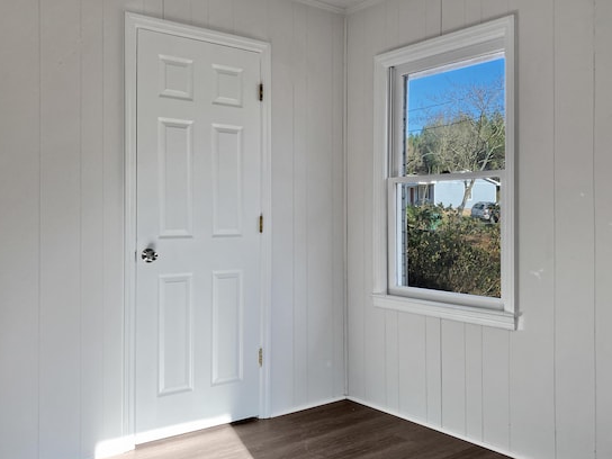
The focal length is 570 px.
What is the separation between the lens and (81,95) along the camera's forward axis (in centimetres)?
286

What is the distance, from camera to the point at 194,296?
10.6 feet

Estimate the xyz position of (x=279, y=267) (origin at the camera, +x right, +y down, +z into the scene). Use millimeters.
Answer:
(-167, 238, 3611)

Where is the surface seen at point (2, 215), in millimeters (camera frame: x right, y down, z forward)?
(-1409, -66, 2656)

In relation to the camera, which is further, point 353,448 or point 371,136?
point 371,136

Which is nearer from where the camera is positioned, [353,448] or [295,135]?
[353,448]

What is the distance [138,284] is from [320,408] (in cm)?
147

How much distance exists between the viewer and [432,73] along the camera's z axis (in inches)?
135

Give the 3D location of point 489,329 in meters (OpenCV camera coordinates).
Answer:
(0.97, 0.52, 3.01)

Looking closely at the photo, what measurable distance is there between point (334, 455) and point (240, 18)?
2.53 metres

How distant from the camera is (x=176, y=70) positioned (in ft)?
10.3

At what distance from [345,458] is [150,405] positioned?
3.53 ft

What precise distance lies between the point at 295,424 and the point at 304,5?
8.65ft

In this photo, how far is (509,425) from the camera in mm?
2935

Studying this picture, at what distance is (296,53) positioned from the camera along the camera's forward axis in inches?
144

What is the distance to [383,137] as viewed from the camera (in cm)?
364

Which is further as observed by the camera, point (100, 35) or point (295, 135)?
point (295, 135)

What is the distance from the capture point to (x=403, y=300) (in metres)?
3.47

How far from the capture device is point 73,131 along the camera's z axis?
2836mm

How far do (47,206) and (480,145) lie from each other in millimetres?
2277

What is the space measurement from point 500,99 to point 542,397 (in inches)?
60.7
